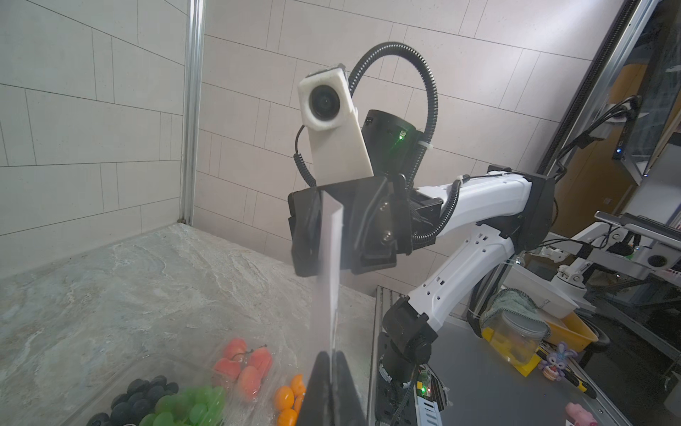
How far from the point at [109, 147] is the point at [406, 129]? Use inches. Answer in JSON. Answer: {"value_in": 26.7}
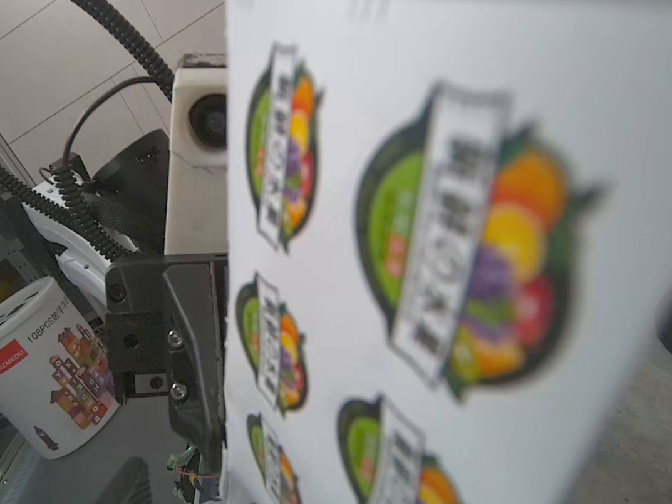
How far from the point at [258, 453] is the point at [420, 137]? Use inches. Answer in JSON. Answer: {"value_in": 3.4}
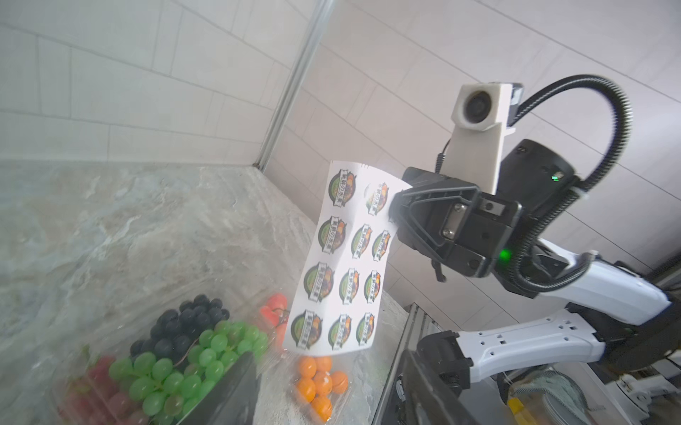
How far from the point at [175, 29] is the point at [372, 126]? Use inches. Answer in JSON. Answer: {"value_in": 19.5}
